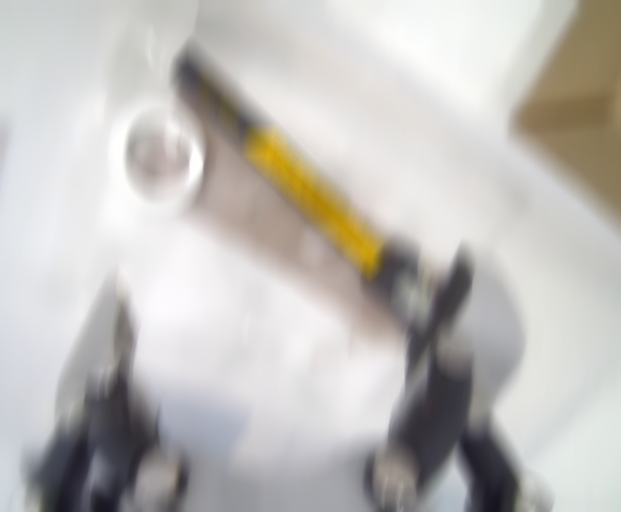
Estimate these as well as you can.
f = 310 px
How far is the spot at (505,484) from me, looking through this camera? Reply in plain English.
That's 71 millimetres.

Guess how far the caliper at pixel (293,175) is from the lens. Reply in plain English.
Its depth is about 182 millimetres.

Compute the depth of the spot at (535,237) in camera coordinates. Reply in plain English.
232 millimetres from the camera.

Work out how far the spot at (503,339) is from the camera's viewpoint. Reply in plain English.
About 88 millimetres.

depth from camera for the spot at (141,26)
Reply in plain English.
I'd estimate 157 millimetres.

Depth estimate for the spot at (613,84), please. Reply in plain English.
It's 138 millimetres away.

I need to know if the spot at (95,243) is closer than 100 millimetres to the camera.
nope

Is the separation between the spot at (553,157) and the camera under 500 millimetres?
yep

